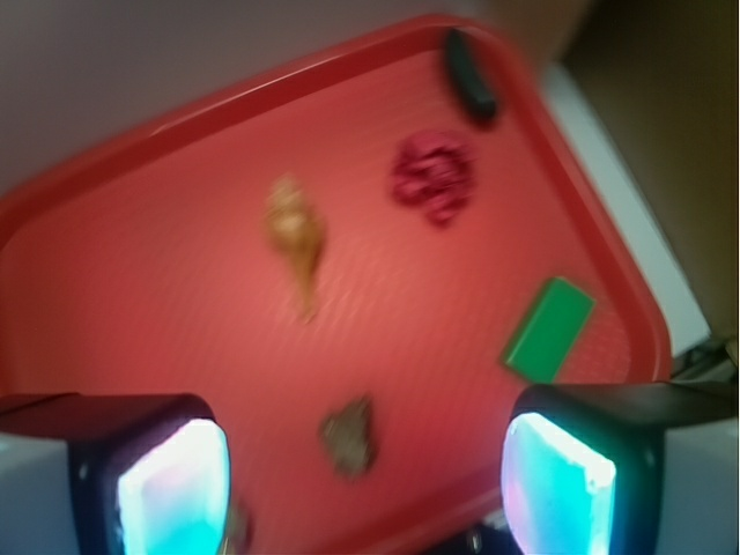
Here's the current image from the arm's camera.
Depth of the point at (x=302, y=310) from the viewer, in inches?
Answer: Maybe 9.3 in.
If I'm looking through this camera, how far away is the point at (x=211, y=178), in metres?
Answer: 0.253 m or so.
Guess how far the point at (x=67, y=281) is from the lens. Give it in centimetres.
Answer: About 24.4 cm from the camera.
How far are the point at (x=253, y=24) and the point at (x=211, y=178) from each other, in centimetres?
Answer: Straight line: 10.0 cm.
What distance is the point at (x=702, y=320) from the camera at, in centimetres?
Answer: It's roughly 23.1 cm from the lens.
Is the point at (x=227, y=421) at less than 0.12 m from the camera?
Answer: No
